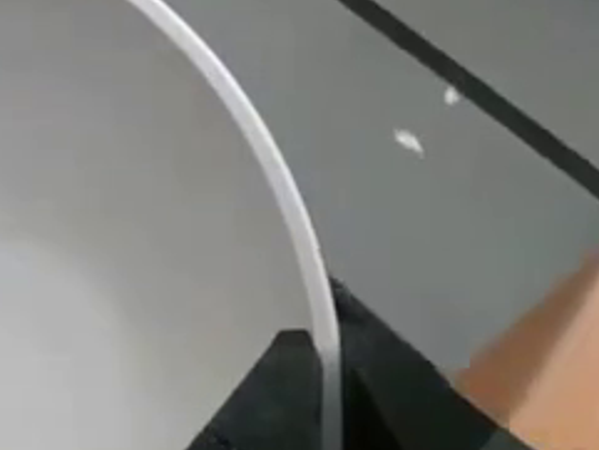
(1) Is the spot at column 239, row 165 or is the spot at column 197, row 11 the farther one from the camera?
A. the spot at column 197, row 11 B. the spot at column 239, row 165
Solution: A
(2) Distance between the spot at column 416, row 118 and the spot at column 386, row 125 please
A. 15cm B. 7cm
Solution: B
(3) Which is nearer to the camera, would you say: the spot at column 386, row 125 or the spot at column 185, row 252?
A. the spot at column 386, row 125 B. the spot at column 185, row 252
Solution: B
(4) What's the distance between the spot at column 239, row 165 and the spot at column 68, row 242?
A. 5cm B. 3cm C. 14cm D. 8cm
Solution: A
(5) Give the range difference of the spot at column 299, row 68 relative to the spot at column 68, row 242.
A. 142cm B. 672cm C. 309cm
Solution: A
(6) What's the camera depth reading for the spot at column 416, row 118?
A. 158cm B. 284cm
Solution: A
